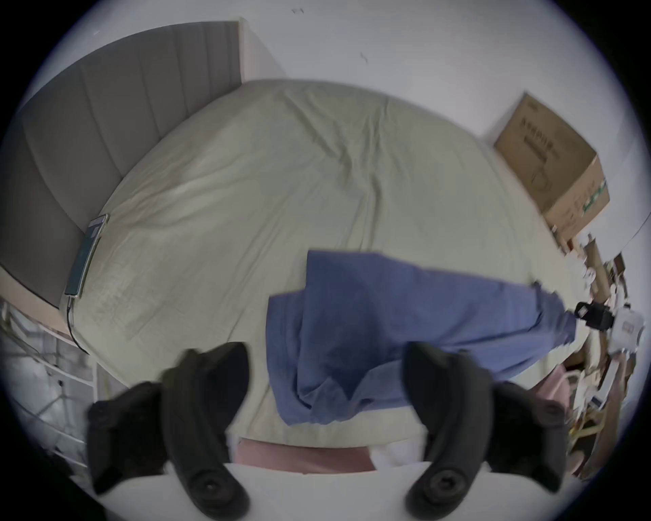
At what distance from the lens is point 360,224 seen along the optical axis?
0.25 m

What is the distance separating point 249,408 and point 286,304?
0.361ft

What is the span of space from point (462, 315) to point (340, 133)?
0.41 metres

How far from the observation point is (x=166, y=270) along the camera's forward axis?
17.9 cm

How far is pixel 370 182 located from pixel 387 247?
123 millimetres

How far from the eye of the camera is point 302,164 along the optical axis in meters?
0.29

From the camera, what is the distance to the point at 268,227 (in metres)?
0.23

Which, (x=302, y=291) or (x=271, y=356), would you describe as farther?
(x=302, y=291)

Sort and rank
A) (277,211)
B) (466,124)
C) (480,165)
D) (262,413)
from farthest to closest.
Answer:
(466,124)
(480,165)
(277,211)
(262,413)

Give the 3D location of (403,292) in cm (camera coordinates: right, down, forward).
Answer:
(8.9, 3.6, 20.9)

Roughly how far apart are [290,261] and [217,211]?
0.415ft

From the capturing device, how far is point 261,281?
195 millimetres

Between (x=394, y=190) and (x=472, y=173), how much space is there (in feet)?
1.16

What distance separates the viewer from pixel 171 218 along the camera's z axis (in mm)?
213

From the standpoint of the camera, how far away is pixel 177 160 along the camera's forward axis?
0.891 ft

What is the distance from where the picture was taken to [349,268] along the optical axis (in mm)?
213

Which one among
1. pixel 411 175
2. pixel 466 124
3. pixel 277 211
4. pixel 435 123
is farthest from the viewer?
pixel 466 124

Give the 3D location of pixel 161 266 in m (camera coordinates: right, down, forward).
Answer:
(-0.200, 0.006, 0.180)

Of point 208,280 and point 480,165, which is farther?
point 480,165

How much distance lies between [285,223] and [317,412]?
0.687ft

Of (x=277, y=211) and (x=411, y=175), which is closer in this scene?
(x=277, y=211)

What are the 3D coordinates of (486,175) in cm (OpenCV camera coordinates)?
(52.0, -27.7, 44.0)

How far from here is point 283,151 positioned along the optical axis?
30.3cm
